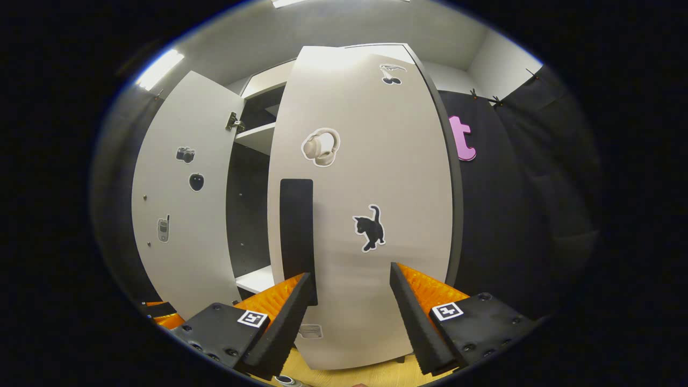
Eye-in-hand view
Prompt: Given the spot at (235,100) and the spot at (442,227), return the one closer to the camera.
Response: The spot at (442,227).

Prompt: Given the spot at (252,152) and the spot at (353,233), return the one closer to the camera.
Response: The spot at (353,233).

Prompt: Given the spot at (210,151) and the spot at (372,231), return the one closer to the camera.
Response: The spot at (372,231).

Prompt: What is the direct line distance between the spot at (442,227) and the spot at (210,151)?
Response: About 464 mm.

Prompt: Give the depth of the spot at (370,215) relative to the camera.
Response: About 225 mm.

Prompt: How far off is the spot at (235,100) from the spot at (370,215)?
Response: About 458 mm.

